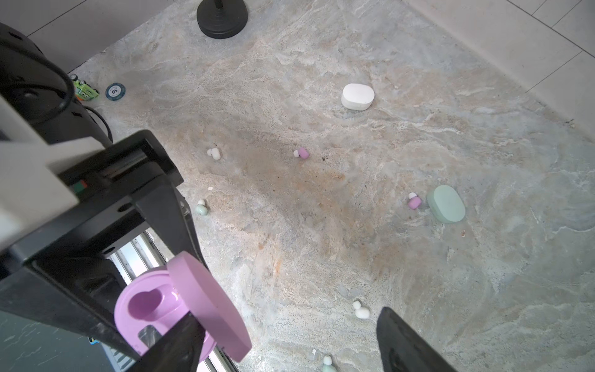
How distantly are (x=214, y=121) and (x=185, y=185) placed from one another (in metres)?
0.134

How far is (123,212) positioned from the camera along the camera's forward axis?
0.399 ft

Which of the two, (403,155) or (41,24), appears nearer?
(403,155)

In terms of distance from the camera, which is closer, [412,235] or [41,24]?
[412,235]

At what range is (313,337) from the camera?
12.67 inches

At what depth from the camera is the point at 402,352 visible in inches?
2.86

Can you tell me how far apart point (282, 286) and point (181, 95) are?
0.411 metres

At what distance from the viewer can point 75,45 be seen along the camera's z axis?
1.629ft

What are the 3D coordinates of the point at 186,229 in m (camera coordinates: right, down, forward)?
(-0.062, 0.018, 0.128)

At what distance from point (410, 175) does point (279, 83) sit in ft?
1.026

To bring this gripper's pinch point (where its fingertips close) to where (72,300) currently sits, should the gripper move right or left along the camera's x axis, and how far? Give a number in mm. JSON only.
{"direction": "left", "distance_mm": 108}

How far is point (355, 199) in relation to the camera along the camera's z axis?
1.226 ft

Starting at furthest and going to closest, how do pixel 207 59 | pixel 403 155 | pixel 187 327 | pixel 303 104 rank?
pixel 207 59 → pixel 303 104 → pixel 403 155 → pixel 187 327

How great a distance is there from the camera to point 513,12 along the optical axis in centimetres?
38.1

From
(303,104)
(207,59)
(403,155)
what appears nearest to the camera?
(403,155)

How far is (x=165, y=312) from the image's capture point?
0.115m

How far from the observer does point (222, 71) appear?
45.3 centimetres

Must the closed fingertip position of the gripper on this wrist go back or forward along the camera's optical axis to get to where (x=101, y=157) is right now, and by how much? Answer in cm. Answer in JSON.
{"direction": "forward", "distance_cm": 2.0}

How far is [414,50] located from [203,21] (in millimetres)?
472

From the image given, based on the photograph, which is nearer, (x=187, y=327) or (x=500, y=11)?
(x=187, y=327)

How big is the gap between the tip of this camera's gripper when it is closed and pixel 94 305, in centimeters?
10.6

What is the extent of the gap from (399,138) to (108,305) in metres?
0.455

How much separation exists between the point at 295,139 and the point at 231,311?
0.344m

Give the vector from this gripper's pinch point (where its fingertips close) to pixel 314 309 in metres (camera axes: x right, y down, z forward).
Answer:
(0.041, 0.115, 0.236)

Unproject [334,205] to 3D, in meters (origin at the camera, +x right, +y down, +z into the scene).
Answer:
(0.082, 0.014, 0.372)

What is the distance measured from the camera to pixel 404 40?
0.464 meters

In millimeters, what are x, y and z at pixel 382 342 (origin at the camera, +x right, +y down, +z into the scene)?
(40, 57, 88)
